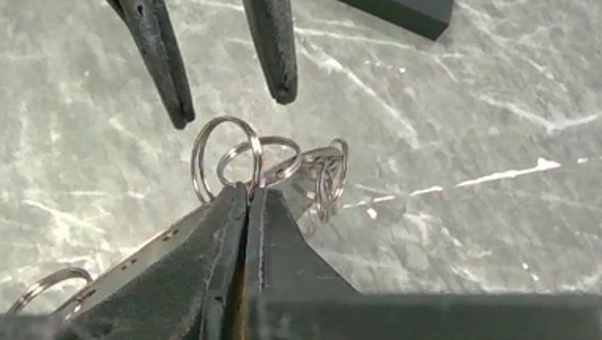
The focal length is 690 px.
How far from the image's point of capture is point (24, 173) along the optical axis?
41.6 cm

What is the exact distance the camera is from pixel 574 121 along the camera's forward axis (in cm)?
57.8

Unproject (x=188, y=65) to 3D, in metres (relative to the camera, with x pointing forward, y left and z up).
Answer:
(0.482, 0.081, 0.075)

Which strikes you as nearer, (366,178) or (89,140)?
(89,140)

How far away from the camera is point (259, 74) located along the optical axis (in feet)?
1.632

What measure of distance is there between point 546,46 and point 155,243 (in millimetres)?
390

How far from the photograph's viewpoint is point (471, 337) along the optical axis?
1.33 inches

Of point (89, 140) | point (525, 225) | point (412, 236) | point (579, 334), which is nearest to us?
point (579, 334)

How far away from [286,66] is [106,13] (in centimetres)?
38.0

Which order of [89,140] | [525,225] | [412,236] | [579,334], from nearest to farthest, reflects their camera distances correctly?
1. [579,334]
2. [89,140]
3. [412,236]
4. [525,225]

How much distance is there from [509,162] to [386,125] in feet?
0.342

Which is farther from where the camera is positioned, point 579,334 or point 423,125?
point 423,125

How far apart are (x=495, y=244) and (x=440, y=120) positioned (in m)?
0.103

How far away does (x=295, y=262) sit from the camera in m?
0.100

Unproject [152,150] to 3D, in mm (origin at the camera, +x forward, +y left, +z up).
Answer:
(448, 98, 13)

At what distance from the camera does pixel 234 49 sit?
19.64 inches

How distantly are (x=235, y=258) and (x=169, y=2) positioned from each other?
1.402ft

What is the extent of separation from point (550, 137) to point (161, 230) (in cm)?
32.6

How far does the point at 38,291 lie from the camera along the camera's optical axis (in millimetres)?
392

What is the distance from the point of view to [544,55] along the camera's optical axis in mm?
598

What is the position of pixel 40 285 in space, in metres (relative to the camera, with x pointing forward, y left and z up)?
(0.393, 0.150, -0.066)

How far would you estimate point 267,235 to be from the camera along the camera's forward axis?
0.367ft

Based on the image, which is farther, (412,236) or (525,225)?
(525,225)
